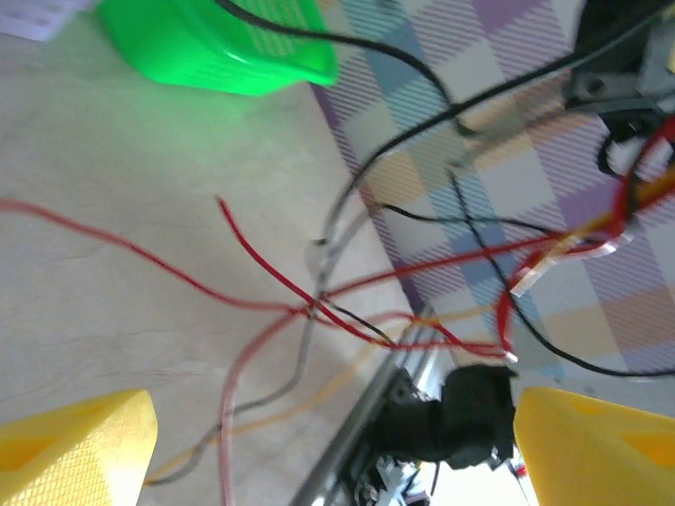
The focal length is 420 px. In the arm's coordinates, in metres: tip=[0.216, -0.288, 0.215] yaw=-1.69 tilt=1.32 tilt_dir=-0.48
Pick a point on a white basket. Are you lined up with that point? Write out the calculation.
White basket: pixel (36, 20)
Spot straight below the gripper: left of the image
Offset right in the image: about -0.100 m, ignoring height (the point only appears right of the landing spot because of the viewpoint)
Offset up in the image: about 0.252 m
Image right, in the arm's axes = (cos(yaw), sin(yaw)) = (cos(-1.69), sin(-1.69)) = (-0.119, -0.993)
Image up, in the arm's axes = (-sin(yaw), cos(yaw)) = (0.993, -0.119)
Move = offset right * image right + offset up * image up = -0.100 * (-0.119, -0.993) + 0.252 * (0.993, -0.119) = (0.262, 0.069) m
New position = tip + move = (0.216, -0.288) + (0.262, 0.069) = (0.478, -0.219) m
Length of the move = sqrt(0.262^2 + 0.069^2) = 0.271 m
Lined up (within 0.02 m)? 0.271 >= 0.02, so no
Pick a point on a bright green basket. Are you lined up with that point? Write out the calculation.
Bright green basket: pixel (186, 42)
Spot straight below the gripper: left of the image
Offset right in the image: about -0.030 m, ignoring height (the point only appears right of the landing spot because of the viewpoint)
Offset up in the image: about 0.280 m
Image right, in the arm's axes = (cos(yaw), sin(yaw)) = (cos(-1.69), sin(-1.69)) = (-0.119, -0.993)
Image up, in the arm's axes = (-sin(yaw), cos(yaw)) = (0.993, -0.119)
Move = offset right * image right + offset up * image up = -0.030 * (-0.119, -0.993) + 0.280 * (0.993, -0.119) = (0.282, -0.004) m
New position = tip + move = (0.216, -0.288) + (0.282, -0.004) = (0.498, -0.292) m
Length of the move = sqrt(0.282^2 + (-0.004)^2) = 0.282 m
Lined up (within 0.02 m)? 0.282 >= 0.02, so no
